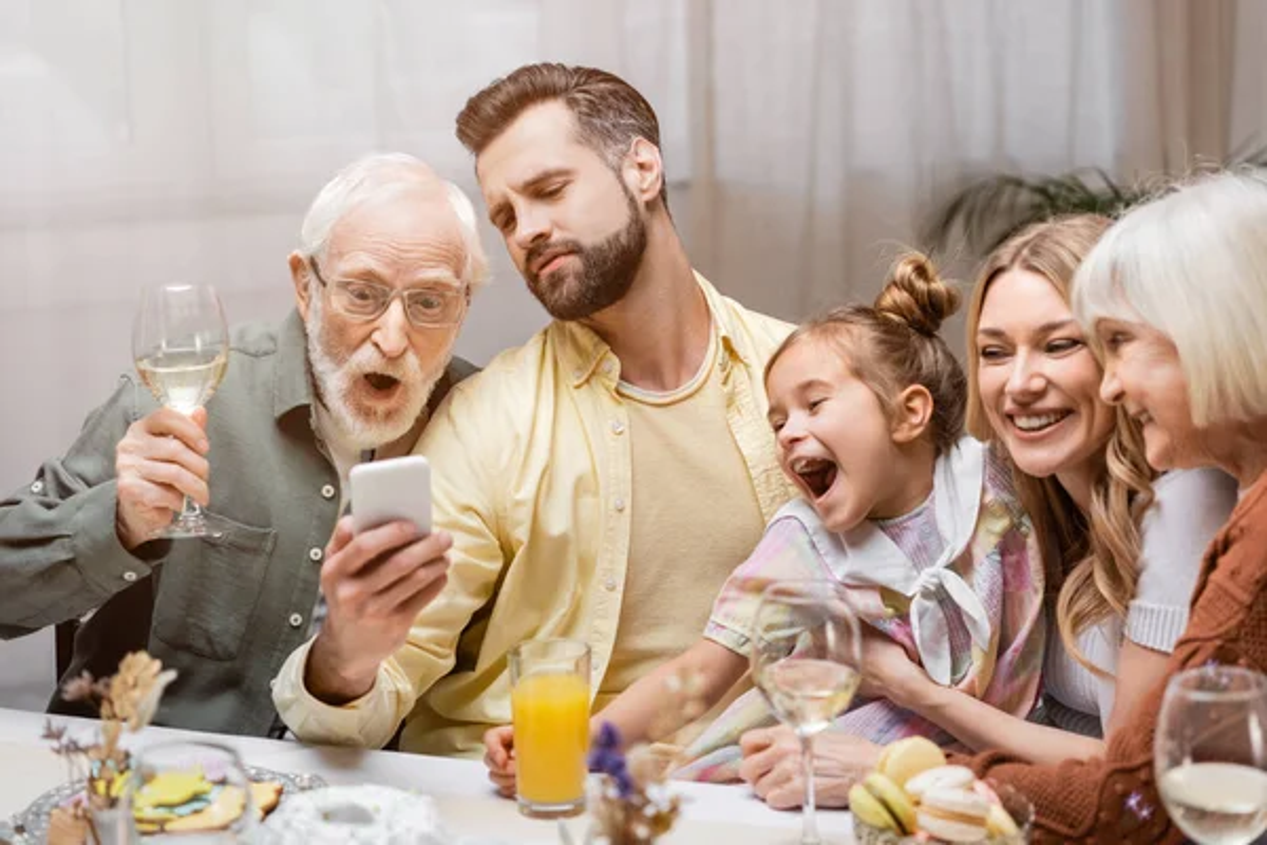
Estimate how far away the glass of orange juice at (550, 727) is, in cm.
168.0
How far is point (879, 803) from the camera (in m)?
1.481
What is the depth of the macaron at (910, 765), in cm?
152.7
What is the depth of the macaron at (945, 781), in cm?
148.6
